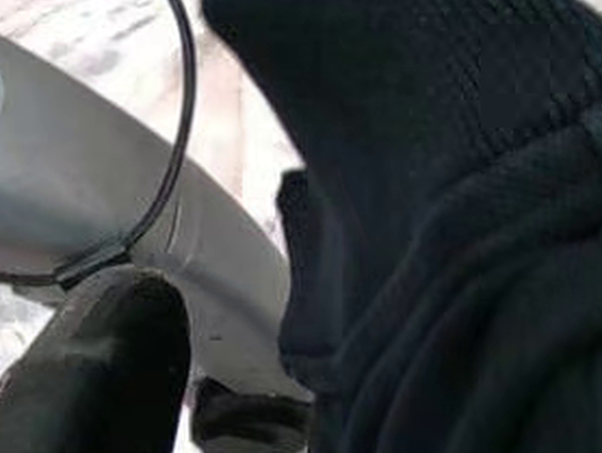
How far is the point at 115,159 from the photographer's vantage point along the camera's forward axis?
14.22 inches

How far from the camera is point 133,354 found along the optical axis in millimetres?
87

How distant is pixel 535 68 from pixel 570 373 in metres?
0.030

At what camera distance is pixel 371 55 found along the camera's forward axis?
96mm

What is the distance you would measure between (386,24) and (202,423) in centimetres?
43.8

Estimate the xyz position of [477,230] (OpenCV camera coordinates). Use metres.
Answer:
(0.017, 0.000, 0.084)

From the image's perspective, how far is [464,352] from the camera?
8.6 centimetres

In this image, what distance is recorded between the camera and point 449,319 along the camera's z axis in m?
0.086

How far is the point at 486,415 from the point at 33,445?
0.041 m

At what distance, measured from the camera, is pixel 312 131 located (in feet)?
0.353

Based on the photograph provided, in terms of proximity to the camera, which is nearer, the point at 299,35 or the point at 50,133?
the point at 299,35

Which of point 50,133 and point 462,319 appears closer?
point 462,319

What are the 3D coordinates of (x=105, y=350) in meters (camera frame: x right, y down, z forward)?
(-0.018, 0.011, 0.081)

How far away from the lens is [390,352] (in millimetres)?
96

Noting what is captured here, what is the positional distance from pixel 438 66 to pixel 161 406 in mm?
48

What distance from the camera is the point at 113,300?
0.092 m

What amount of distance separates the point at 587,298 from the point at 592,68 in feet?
0.075

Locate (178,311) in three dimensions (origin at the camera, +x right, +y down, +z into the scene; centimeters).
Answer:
(-1.5, 1.1, 11.2)

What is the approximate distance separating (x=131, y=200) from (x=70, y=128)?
37mm

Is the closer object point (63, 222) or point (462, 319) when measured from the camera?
point (462, 319)

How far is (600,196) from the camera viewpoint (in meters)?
0.083
